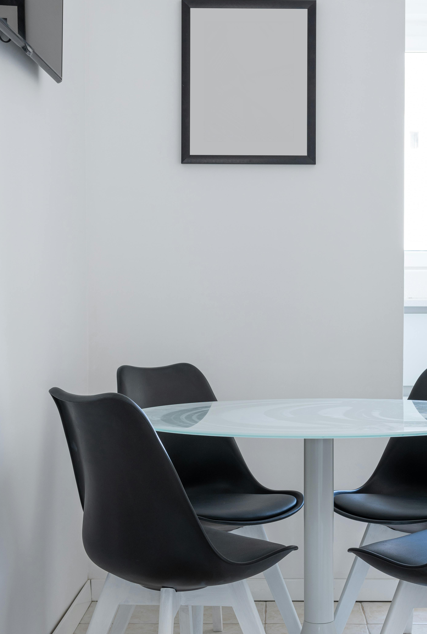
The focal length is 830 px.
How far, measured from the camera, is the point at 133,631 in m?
2.82

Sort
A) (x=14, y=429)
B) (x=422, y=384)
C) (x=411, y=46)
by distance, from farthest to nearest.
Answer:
(x=411, y=46) → (x=422, y=384) → (x=14, y=429)

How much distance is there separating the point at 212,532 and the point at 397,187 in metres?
1.54

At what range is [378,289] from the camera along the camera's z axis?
9.99 feet

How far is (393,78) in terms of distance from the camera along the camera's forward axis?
3.02 m

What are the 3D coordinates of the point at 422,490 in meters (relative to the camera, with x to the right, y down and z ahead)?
(0.66, 0.55, 2.61)

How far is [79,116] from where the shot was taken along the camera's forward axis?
9.78 feet

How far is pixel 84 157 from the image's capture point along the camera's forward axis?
307cm

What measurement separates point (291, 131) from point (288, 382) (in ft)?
3.06

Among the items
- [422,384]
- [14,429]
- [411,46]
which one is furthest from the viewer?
[411,46]

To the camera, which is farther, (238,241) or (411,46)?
(411,46)

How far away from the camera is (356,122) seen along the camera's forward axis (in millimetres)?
3038

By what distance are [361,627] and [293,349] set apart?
3.25ft

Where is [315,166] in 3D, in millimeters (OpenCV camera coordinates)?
(377, -558, 3050)

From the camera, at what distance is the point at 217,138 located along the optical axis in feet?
10.1

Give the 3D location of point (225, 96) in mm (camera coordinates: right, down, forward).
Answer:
(45, -818, 3065)

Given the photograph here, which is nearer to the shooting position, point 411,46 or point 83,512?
point 83,512

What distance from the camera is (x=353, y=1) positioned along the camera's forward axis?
3.03m

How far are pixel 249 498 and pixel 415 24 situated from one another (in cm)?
232

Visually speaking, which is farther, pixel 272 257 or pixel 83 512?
pixel 272 257

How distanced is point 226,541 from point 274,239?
1338 mm

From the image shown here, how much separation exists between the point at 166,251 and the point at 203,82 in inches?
25.3

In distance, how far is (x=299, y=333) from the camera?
3.07 m
